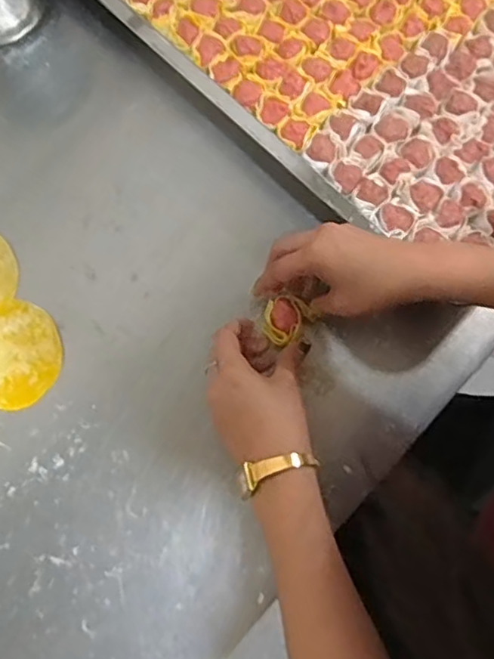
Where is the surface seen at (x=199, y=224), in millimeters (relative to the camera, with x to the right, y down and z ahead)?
(-42, -94, 532)

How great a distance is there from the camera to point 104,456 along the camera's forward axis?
50.2cm

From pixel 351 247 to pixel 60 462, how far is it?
29.1cm

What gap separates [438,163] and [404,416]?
21.5 cm

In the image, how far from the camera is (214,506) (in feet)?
1.639

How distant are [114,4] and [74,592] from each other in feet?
1.635

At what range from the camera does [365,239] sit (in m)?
0.438

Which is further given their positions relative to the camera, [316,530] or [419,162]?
[419,162]

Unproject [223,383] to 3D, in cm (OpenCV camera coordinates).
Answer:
(-1.8, 3.8, 44.3)

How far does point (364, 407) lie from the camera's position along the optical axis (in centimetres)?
51.3

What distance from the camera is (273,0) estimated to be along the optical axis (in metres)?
0.542

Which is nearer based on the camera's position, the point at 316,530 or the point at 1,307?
the point at 316,530

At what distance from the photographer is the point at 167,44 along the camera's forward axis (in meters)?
0.516

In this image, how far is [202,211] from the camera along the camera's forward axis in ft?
1.746

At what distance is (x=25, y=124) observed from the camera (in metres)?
0.550

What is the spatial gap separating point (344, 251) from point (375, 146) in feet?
0.460

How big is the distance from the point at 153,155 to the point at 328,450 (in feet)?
1.000

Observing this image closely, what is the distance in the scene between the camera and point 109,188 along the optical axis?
538mm

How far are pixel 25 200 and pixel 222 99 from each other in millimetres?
200

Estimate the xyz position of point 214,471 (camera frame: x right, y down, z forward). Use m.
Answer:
(-0.027, 0.115, 0.504)

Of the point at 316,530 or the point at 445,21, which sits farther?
the point at 445,21
